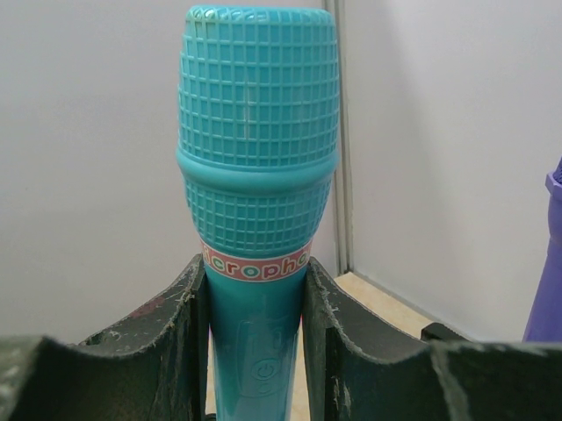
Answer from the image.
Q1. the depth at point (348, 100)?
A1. 79.4cm.

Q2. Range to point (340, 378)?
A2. 7.5cm.

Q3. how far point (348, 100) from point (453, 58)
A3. 25.1cm.

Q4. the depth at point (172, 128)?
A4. 65.1cm.

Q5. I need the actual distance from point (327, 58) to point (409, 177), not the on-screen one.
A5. 65.1cm.

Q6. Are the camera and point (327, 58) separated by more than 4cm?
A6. Yes.

